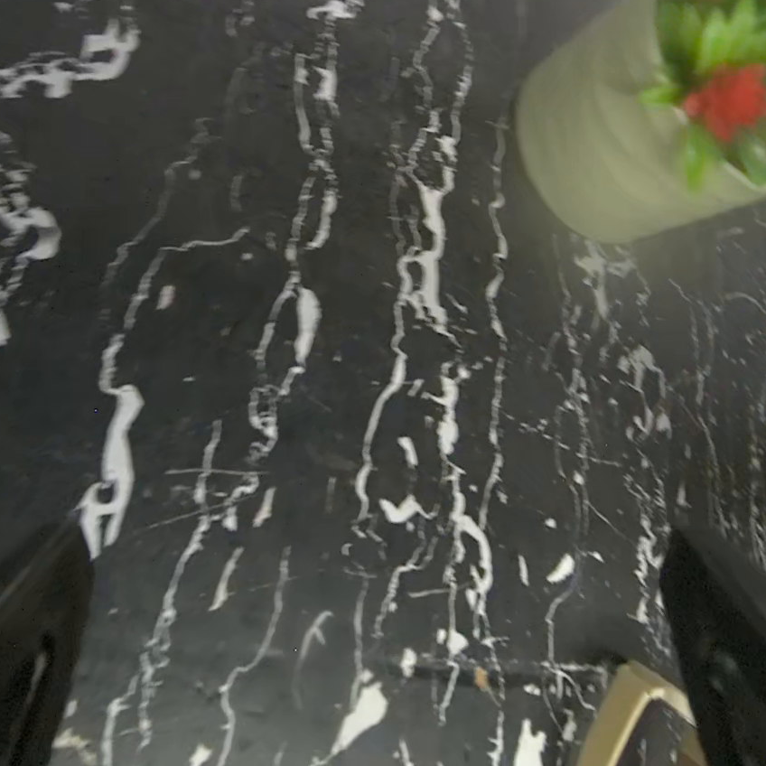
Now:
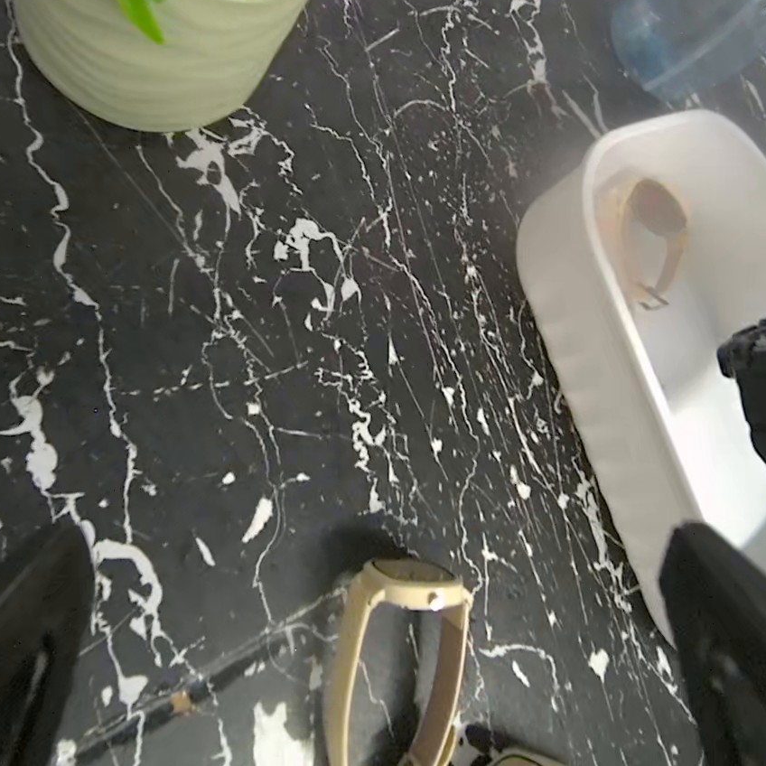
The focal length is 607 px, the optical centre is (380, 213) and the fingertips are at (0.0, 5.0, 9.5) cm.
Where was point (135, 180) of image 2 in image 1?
[549, 259]
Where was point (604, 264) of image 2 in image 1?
out of view
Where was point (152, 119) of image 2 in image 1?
[577, 221]
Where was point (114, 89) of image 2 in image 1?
[578, 193]
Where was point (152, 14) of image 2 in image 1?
[701, 176]
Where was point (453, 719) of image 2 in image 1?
out of view
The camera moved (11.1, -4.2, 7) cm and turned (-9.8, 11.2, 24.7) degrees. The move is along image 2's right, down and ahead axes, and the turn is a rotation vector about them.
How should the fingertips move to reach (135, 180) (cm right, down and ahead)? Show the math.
Same point in image 1: (549, 259)
Lens distortion: small
Corrected for the turn = (549, 259) rotated by (9.8, -11.2, -24.7) degrees = (412, 110)
Shift in x = 412 - 135 = 277 px
Pixels from centre = 412 - 380 = 32 px
Depth = (focal length * move right - pixels from centre * move ahead) / shift = (607 * 11.1 - 32 * 7) / 277 = (6737.7 - 224) / 277 = 6513.7 / 277 = 23.5 cm
Right of the camera = (x - centre x) * depth / focal length = (135 - 380) * 23.5 / 607 = -9.5 cm
Down from the camera = (y - centre y) * depth / focal length = (180 - 213) * 23.5 / 607 = -1.3 cm
From the fingertips = (right, down, depth) - fingertips = (-9.5, -1.3, 23.5) - (0.0, 5.0, 9.5) = (-9.5, -6.3, 14.0) cm
Between the fingers? no
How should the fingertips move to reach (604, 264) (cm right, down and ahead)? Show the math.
Same point in image 1: out of view, so can't triangulate
Estimated depth ≈ 24.6 cm
Right of the camera ≈ 9.1 cm
Down from the camera ≈ 1.9 cm
From the fingertips = (right, down, depth) - fingertips = (9.1, 1.9, 24.6) - (0.0, 5.0, 9.5) = (9.1, -3.1, 15.1) cm
Between the fingers? no
